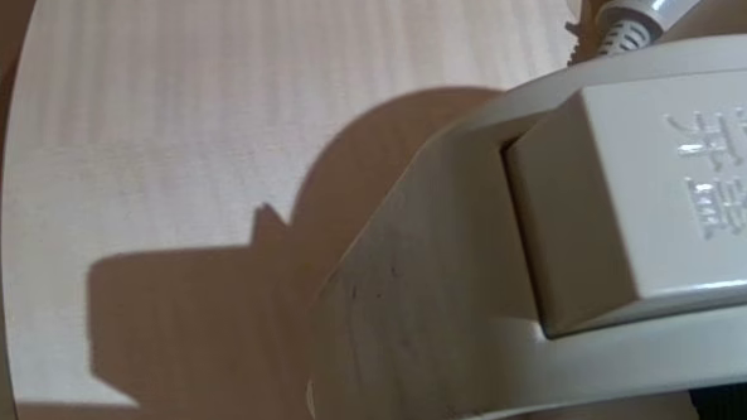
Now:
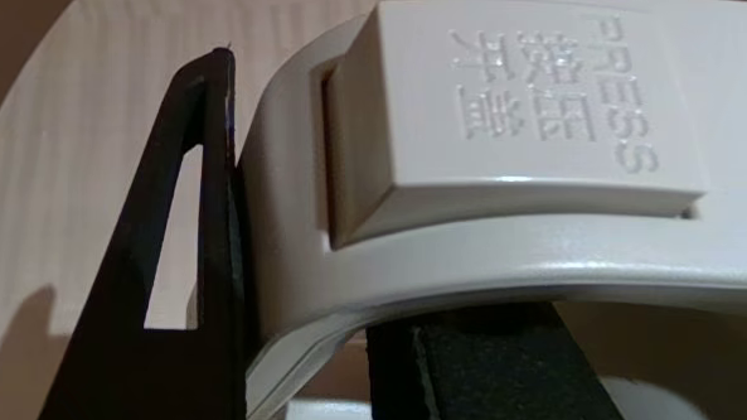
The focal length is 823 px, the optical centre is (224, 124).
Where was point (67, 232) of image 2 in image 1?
[158, 57]
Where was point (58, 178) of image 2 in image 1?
out of view
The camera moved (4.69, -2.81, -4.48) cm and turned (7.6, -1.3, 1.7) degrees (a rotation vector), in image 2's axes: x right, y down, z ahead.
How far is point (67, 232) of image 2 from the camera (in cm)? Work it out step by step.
Match in image 1: (158, 57)
Lens distortion: small
Without the rotation = (158, 57) rotated by (-7.6, 1.3, -1.7) degrees = (177, 168)
Disparity in x = 177 - 67 = 110 px
Pixels from centre = 177 - 224 = -47 px
Depth = (focal length * move right - pixels from centre * move ahead) / disparity = (823 * 4.69 - (-47) * (-4.48)) / 110 = (3859.87 - 210.56) / 110 = 3649.31 / 110 = 33.2 cm
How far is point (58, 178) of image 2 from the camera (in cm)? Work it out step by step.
Match in image 1: out of view, so can't triangulate
Estimated depth ~ 34.4 cm
